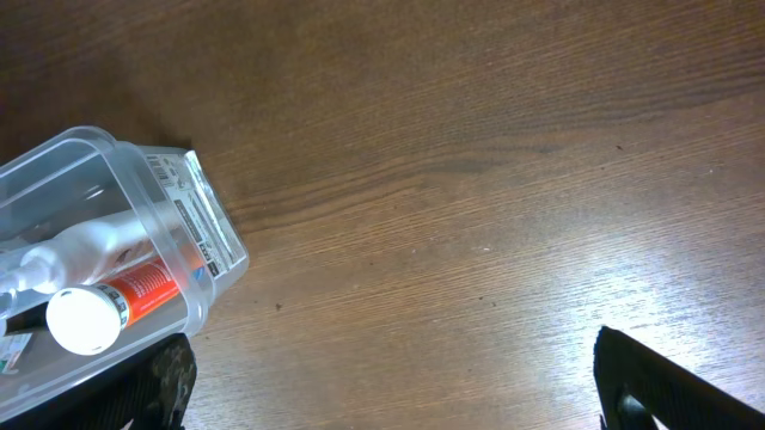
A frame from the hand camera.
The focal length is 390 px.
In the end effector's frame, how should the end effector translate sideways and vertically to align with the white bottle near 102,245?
left by 15.9cm, then down by 3.7cm
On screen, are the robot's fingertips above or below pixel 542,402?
above
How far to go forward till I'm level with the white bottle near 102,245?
11.9cm
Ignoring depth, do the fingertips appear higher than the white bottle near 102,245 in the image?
no
